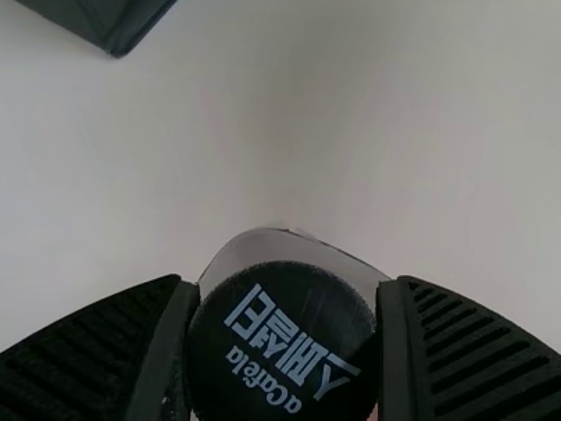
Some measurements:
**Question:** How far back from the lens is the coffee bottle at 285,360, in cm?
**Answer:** 10.3 cm

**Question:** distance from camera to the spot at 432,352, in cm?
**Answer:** 9.5 cm

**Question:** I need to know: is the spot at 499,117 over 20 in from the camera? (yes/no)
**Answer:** No

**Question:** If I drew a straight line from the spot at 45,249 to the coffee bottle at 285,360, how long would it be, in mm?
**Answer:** 312 mm

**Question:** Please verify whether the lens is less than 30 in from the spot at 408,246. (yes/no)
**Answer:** Yes

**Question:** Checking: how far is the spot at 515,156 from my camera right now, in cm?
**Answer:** 36.3 cm

